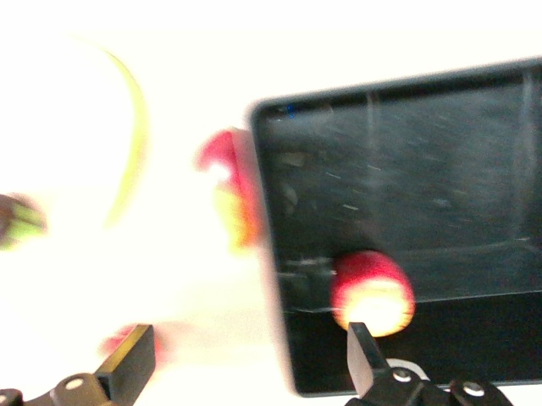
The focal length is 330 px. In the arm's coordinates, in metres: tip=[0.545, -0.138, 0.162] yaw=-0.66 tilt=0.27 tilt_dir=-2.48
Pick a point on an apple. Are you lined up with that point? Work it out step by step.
Apple: pixel (371, 288)
Where the gripper would land: (274, 211)
Gap right in the image ≈ 0.086 m
Gap up in the image ≈ -0.051 m
Image right, in the arm's axes = (cos(yaw), sin(yaw)) = (cos(-0.66), sin(-0.66)) = (0.790, -0.613)
Image up, in the arm's axes = (-sin(yaw), cos(yaw)) = (0.613, 0.790)
Move = gap right × image right + gap up × image up = 0.086 × (0.790, -0.613) + (-0.051) × (0.613, 0.790) = (0.037, -0.093) m
New position = tip + move = (0.545, -0.138) + (0.037, -0.093) = (0.582, -0.231) m
Distance to move = √(0.037² + (-0.093)²) = 0.100 m
Lined up (within 0.02 m)? 0.100 ≥ 0.02, so no
